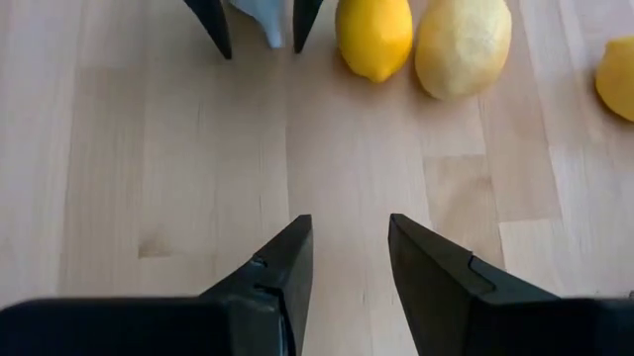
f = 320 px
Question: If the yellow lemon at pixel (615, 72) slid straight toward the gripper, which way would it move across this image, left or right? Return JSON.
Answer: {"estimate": "left"}

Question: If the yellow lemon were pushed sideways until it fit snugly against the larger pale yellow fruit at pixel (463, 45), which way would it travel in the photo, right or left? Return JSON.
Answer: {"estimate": "left"}

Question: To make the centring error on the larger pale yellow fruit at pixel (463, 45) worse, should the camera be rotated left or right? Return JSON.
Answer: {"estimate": "left"}

